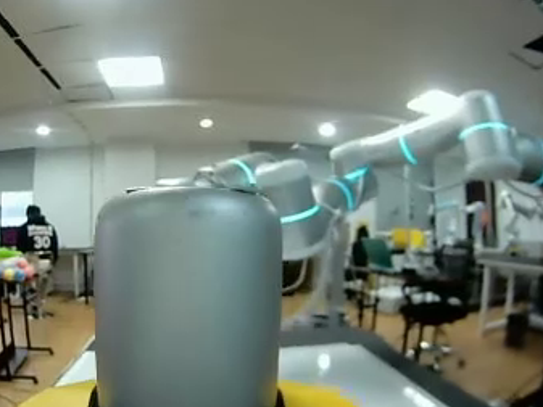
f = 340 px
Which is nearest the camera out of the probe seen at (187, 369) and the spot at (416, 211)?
the probe seen at (187, 369)
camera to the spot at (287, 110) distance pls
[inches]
about 171.5 inches
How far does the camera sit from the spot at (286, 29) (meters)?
about 2.593 meters
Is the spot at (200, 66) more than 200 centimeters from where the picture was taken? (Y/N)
Y
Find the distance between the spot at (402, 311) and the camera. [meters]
about 2.339 meters
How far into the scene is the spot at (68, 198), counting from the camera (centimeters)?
about 438.2 centimeters
